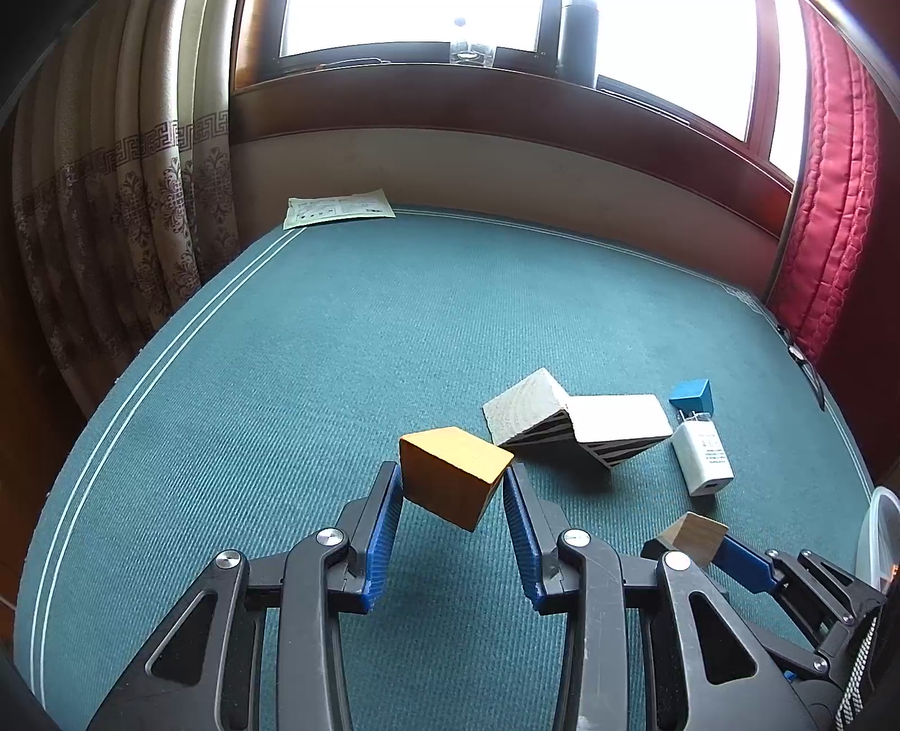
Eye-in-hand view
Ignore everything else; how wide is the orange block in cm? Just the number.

3.2

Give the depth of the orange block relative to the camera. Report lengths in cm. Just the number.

9.9

